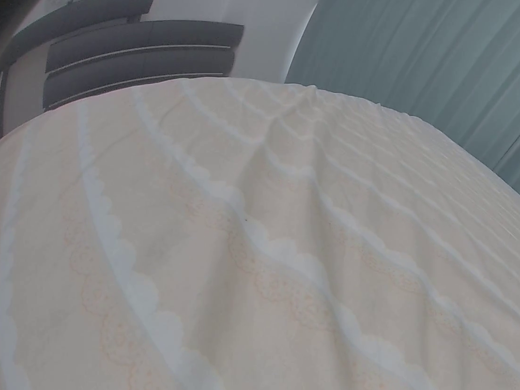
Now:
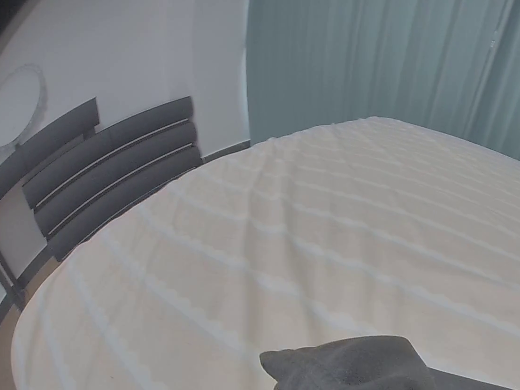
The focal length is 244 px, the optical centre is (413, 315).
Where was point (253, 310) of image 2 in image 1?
[223, 283]
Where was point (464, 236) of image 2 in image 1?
[515, 275]
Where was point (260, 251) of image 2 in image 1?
[265, 191]
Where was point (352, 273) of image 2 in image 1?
[399, 276]
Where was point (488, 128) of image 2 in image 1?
[519, 171]
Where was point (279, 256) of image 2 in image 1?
[293, 208]
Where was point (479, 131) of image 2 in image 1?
[510, 171]
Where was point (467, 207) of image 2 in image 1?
[512, 242]
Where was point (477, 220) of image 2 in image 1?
out of view
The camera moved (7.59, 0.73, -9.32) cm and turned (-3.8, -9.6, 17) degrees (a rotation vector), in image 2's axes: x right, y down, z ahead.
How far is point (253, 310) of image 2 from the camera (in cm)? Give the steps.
Match in image 1: (223, 283)
Lens distortion: too large to triangulate
Depth by eye: about 20.5 cm
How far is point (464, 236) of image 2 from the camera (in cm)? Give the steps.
Match in image 1: (515, 275)
Lens distortion: small
Corrected for the turn = (515, 275) rotated by (3.8, 9.6, -17) degrees = (548, 216)
Parallax in x = 548 - 464 = 84 px
Pixels from centre = 548 - 413 = 135 px
Depth = (focal length * move right - pixels from centre * move ahead) / parallax = (244 * 7.59 - 135 * (-9.32)) / 84 = (1851.96 - (-1258.2)) / 84 = 3110.16 / 84 = 37.0 cm
